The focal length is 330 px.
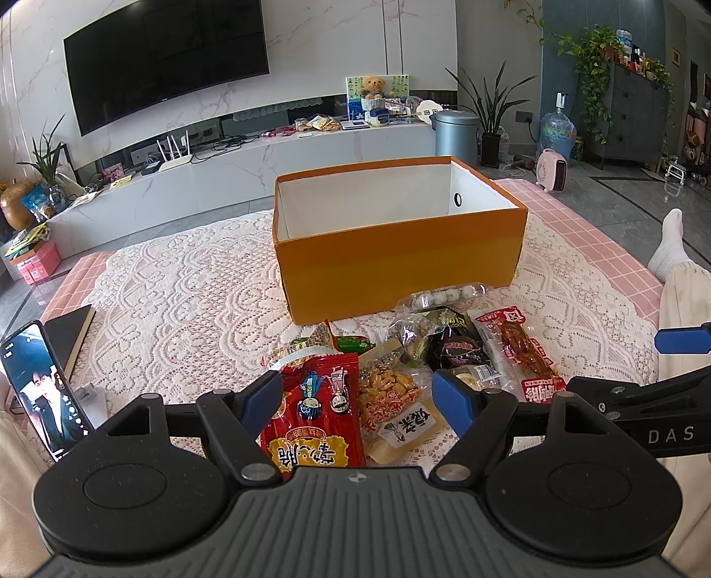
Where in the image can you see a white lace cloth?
(178,289)

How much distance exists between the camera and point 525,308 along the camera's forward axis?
1.262 ft

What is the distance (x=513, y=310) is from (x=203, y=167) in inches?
66.70

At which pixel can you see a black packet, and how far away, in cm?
[453,343], 31.2 cm

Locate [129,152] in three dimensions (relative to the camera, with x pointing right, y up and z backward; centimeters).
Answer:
(-140.8, 89.6, -153.9)

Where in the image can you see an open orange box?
[400,267]

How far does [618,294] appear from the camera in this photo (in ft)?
1.269

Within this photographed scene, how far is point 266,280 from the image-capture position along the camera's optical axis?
0.463 m

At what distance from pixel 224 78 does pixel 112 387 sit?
172.3 centimetres

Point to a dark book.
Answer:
(69,331)

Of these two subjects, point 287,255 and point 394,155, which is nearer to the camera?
point 287,255

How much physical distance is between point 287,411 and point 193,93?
6.362 feet

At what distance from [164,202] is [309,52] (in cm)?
117.9

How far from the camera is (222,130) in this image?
1.670m

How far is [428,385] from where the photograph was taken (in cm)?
28.7

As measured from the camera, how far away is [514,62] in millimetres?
1713

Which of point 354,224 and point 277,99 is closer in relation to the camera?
point 354,224

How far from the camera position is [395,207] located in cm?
53.8

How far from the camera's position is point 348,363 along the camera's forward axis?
0.270 m

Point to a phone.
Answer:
(42, 387)

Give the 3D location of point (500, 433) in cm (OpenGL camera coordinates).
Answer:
(3.6, -3.5, -7.4)

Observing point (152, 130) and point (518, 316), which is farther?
point (152, 130)
